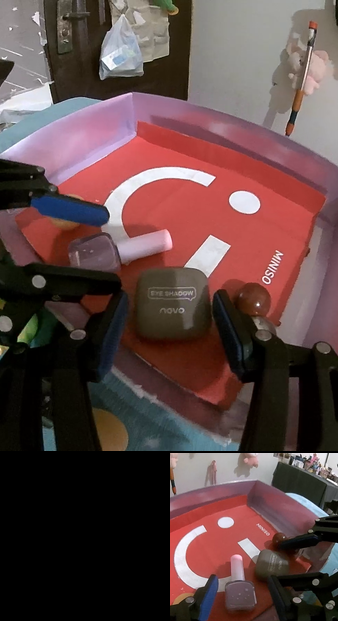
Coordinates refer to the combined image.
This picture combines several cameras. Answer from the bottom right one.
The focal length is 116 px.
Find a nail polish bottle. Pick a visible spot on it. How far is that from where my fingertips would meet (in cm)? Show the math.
Where the fingertips would meet: at (242, 577), depth ≈ 13.1 cm
Nail polish bottle: at (240, 594), depth ≈ 11.8 cm
Forward = object depth − fingertip depth = 11.8 − 13.1 = -1.3 cm
Right of the fingertips ≈ -0.2 cm
Down from the fingertips ≈ 1.6 cm
Total distance = √(forward² + right² + down²) = √((-1.3)² + (-0.2)² + 1.6²) = 2.1 cm
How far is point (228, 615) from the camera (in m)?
0.12
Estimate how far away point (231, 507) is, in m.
0.25
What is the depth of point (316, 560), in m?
0.17
